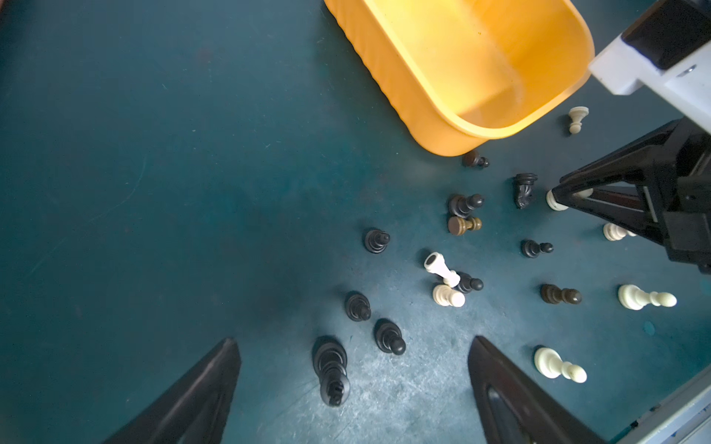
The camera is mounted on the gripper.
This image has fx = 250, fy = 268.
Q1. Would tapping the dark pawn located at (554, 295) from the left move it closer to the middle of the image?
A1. No

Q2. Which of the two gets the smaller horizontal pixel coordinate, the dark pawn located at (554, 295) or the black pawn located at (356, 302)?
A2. The black pawn

